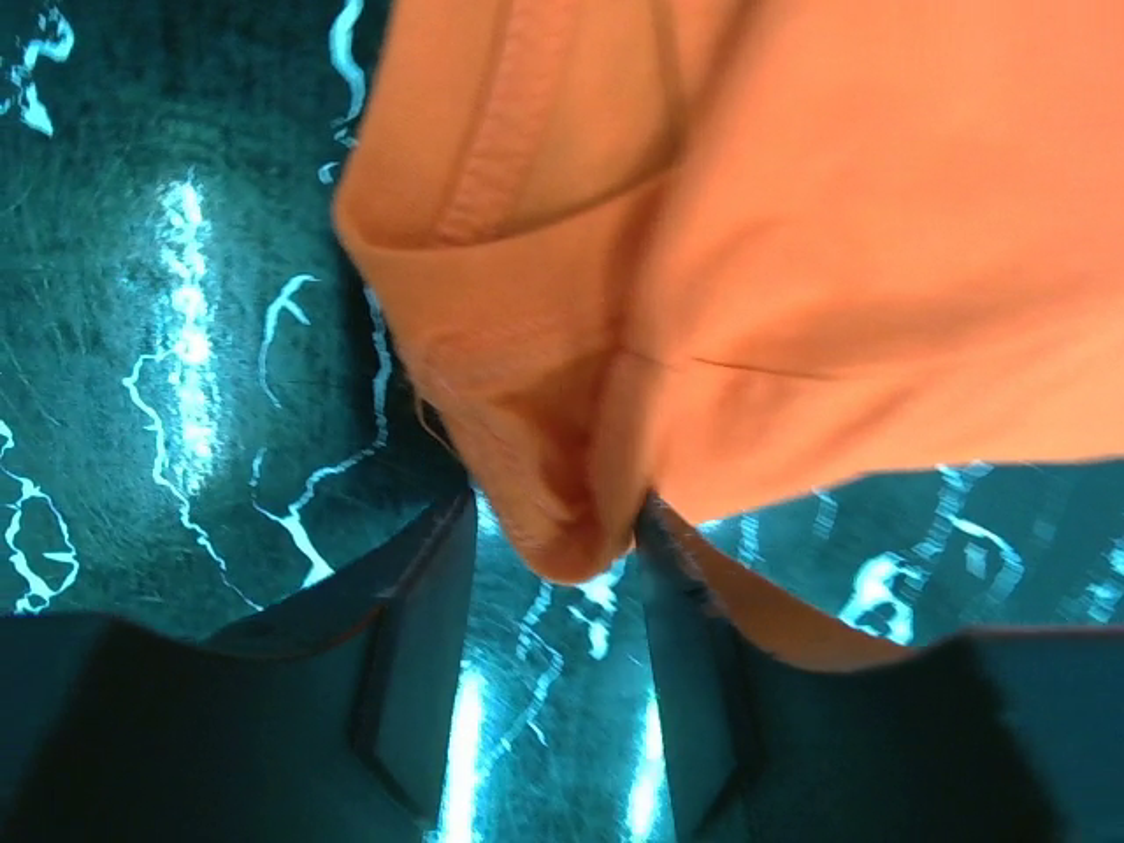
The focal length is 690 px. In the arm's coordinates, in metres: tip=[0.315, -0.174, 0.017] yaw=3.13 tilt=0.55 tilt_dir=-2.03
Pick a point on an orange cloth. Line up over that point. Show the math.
Orange cloth: at (727, 255)
Spot straight below the gripper: (555, 516)
Gap right in the picture ≈ 0.034 m
Gap up in the picture ≈ 0.055 m
Picture right, in the arm's axes = (cos(yaw), sin(yaw)) = (cos(3.13), sin(3.13)) = (-1.000, 0.012)
Picture up, in the arm's axes = (-sin(yaw), cos(yaw)) = (-0.012, -1.000)
Move = gap right * picture right + gap up * picture up = 0.034 * (-1.000, 0.012) + 0.055 * (-0.012, -1.000) = (-0.035, -0.055) m
New position = tip + move = (0.315, -0.174) + (-0.035, -0.055) = (0.280, -0.229) m
Distance to move = sqrt((-0.035)^2 + (-0.055)^2) = 0.065 m
Already lined up (within 0.02 m)? 0.065 >= 0.02, so no
